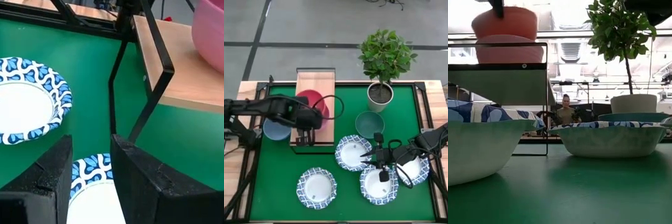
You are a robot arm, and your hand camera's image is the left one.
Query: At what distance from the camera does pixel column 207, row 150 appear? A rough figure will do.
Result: 42 cm
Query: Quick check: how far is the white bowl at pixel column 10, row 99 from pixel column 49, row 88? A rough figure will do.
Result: 7 cm
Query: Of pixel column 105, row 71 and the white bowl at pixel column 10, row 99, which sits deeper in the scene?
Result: pixel column 105, row 71
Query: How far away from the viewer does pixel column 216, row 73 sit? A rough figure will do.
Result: 30 cm
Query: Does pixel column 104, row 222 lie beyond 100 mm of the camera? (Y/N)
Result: Y
